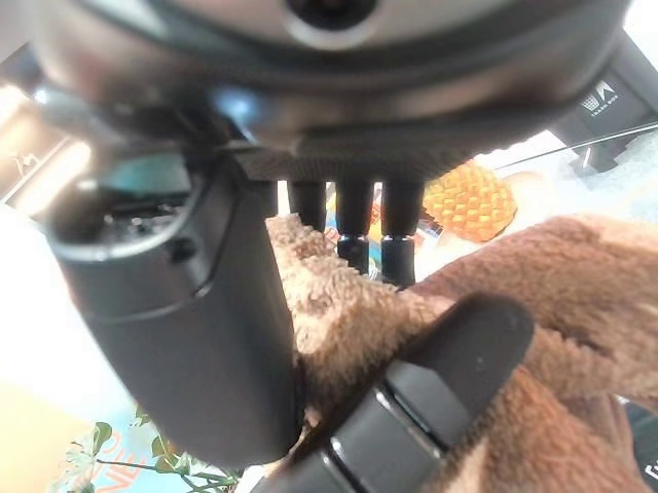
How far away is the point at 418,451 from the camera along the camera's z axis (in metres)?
0.08

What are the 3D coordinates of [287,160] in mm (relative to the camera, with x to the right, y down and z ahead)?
(-9, -21, 65)

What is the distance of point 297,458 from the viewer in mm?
72

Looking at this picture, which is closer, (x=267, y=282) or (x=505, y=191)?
(x=267, y=282)

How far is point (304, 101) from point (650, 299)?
0.345 feet

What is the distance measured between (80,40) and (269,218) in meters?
0.09

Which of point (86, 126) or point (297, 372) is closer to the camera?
point (86, 126)

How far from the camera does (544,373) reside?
3.33 inches

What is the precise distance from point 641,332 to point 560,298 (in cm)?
2.0

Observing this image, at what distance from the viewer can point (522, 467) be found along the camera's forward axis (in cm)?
7.0

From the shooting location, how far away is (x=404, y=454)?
0.08 meters

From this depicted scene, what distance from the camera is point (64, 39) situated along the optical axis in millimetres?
41

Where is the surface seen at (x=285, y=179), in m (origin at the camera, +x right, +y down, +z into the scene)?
(-0.011, -0.021, 0.081)

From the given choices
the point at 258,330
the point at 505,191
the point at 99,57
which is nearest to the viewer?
the point at 99,57

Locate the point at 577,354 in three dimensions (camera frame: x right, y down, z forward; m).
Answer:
(0.069, 0.027, 0.085)

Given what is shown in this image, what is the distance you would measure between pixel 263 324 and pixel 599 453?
0.278 feet

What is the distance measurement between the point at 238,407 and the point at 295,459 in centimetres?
2.2

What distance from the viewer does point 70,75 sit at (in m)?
0.04

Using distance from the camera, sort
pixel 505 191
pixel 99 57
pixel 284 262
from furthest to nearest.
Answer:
pixel 505 191
pixel 284 262
pixel 99 57

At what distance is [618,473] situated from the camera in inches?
2.73

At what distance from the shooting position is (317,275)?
0.324 feet

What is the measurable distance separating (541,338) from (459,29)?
0.08 metres
